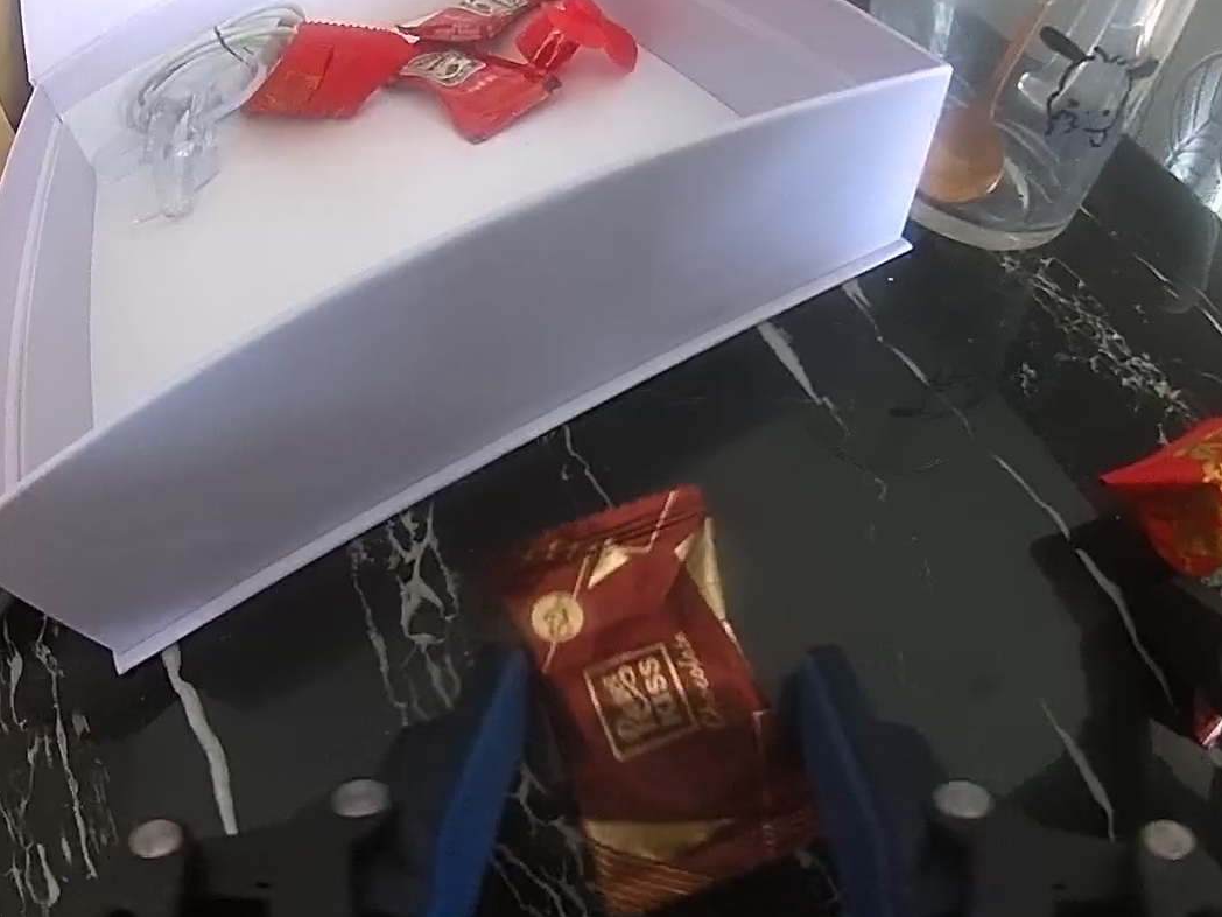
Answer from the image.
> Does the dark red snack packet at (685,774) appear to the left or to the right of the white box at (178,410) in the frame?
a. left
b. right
b. right
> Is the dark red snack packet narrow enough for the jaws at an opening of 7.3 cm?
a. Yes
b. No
a. Yes
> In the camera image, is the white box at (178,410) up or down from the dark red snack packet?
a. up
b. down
a. up
